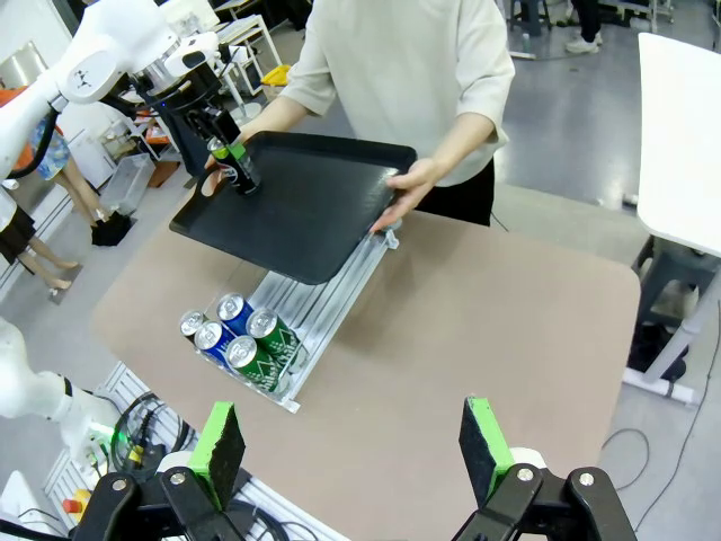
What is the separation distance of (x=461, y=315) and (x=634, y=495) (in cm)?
116.0

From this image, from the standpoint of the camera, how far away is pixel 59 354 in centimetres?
232.6

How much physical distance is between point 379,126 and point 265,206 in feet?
1.17

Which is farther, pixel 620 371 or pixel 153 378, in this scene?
pixel 153 378

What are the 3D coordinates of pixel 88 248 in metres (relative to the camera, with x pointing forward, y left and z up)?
(2.993, 2.365, 0.260)

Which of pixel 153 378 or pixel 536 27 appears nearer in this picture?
pixel 153 378

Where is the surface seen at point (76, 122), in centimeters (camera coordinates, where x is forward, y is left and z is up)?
(334.3, 300.6, 164.6)

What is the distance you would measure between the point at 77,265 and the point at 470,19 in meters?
3.43

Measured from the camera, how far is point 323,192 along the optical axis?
2.203ft

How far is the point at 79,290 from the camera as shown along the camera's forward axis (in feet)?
8.77

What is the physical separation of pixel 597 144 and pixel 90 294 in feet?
11.76

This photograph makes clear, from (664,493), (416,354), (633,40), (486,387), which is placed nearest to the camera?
(486,387)

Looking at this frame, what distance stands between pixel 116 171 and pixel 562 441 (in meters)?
3.93

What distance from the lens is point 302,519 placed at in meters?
0.66

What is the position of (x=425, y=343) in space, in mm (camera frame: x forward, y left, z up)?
(656, -105, -105)

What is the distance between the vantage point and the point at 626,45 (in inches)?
106.07

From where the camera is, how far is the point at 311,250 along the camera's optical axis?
1.983 ft

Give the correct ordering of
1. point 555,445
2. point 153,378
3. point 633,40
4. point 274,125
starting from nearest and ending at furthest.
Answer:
1. point 555,445
2. point 153,378
3. point 274,125
4. point 633,40

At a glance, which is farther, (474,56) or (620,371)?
(474,56)

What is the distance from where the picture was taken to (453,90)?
74.4cm

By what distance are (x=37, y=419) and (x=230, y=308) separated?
257.7 cm

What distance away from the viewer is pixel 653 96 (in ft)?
2.88

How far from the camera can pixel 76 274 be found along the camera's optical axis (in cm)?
283.1
